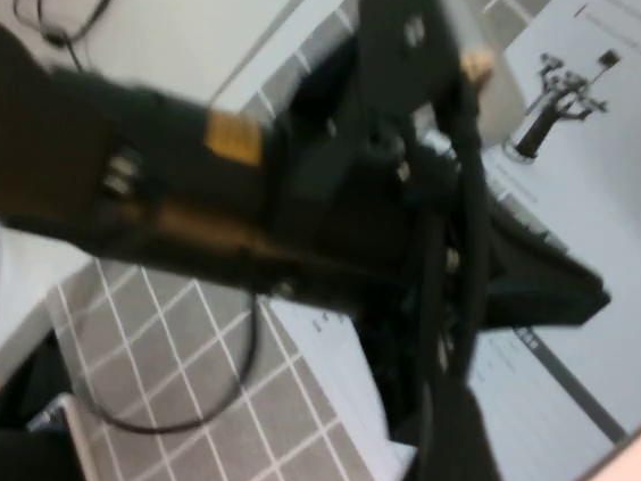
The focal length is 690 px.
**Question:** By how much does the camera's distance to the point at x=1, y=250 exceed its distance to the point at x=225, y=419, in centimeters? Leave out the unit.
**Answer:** 19.8

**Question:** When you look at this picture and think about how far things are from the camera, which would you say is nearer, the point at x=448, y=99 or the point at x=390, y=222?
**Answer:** point at x=448, y=99

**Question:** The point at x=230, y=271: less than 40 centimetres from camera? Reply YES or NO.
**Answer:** YES

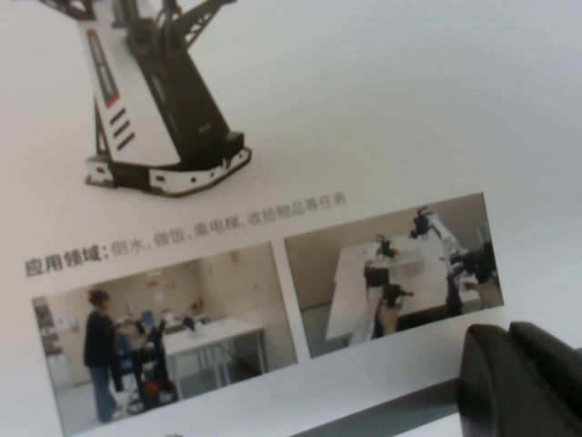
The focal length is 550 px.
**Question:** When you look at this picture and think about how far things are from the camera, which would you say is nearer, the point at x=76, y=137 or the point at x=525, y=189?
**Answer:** point at x=76, y=137

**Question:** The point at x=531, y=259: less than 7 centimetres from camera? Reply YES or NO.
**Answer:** NO

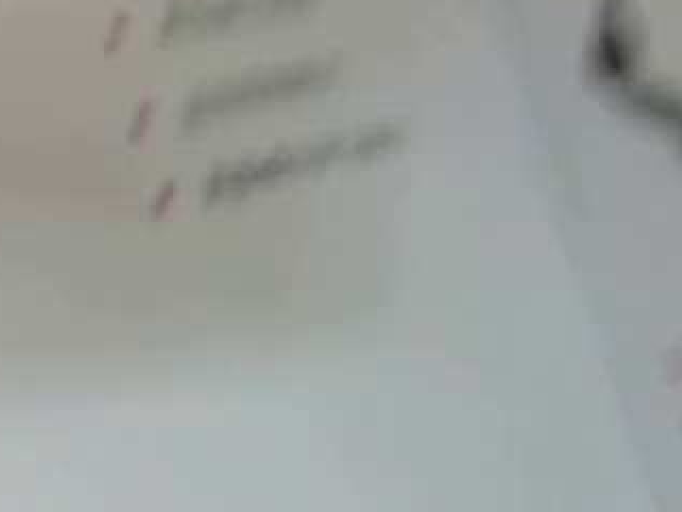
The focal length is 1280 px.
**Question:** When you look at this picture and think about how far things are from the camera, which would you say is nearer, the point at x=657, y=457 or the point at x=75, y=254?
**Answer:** point at x=75, y=254

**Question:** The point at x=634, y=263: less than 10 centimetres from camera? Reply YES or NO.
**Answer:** NO

